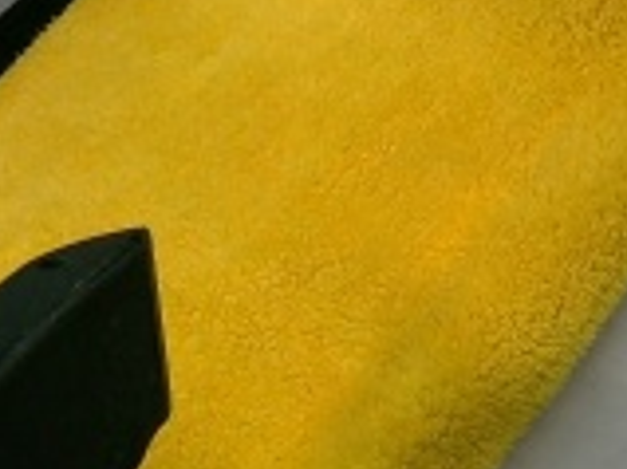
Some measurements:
range to the yellow cloth at pixel <380, 183> (centimetres) ... 15.7
range to the spot at <561, 340> (centimetres) ... 13.3
range to the spot at <191, 463> (centimetres) ... 14.0
range to the spot at <116, 61> (centimetres) ... 19.3
range to the spot at <510, 368> (centimetres) ... 13.2
range to the spot at <88, 396> (centimetres) ... 8.2
